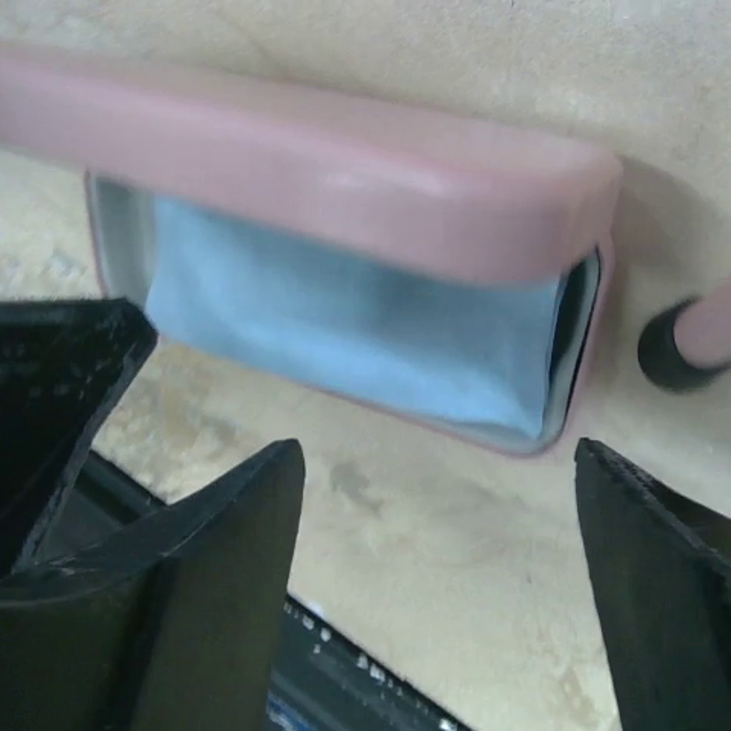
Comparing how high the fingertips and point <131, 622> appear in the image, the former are higher.
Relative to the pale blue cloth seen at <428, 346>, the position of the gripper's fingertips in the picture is lower.
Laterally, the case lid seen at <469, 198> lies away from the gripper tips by 0.5 cm to the right.
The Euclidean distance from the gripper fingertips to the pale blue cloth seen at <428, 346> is 4.3 cm.
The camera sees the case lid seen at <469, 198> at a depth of 8.4 cm.
